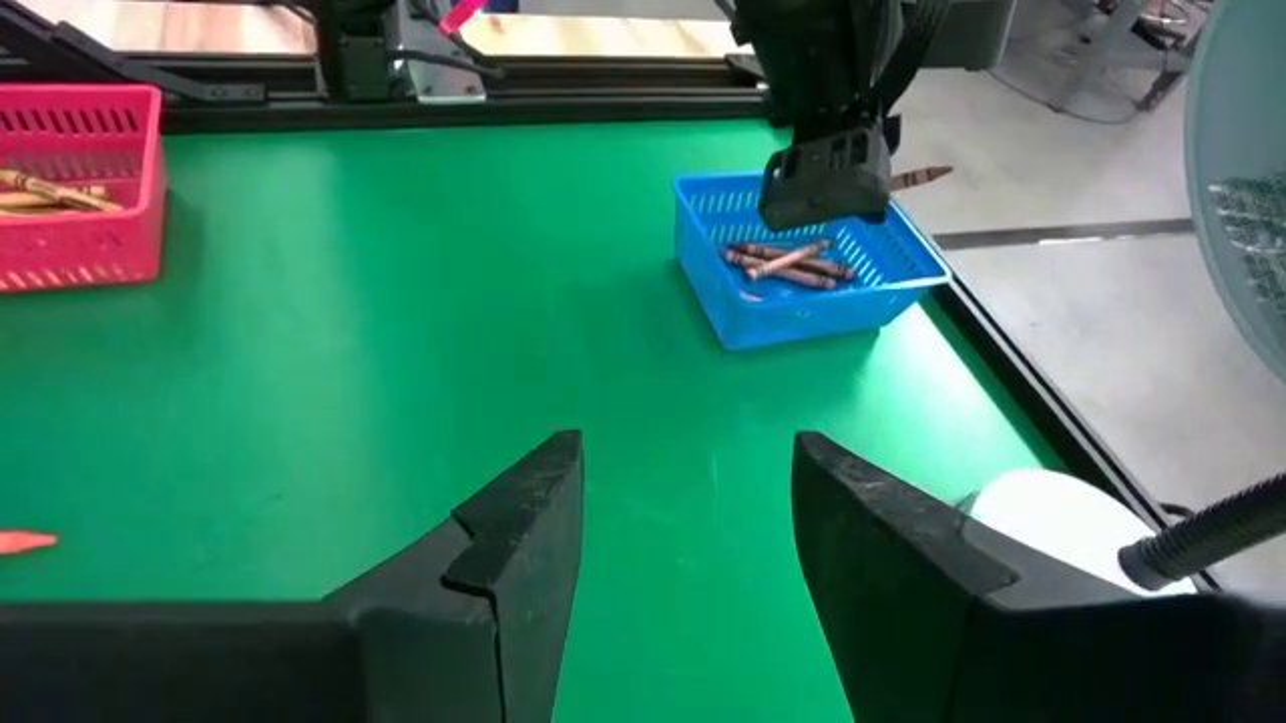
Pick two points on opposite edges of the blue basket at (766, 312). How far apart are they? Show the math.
Actual size ≈ 16.1 cm
Edges: (682, 264), (937, 254)
Size in pixels = √((937 − 682)² + (264 − 254)²) = 255 px
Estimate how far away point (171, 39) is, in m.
0.48
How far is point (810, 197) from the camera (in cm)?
28.3
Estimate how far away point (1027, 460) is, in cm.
39.2
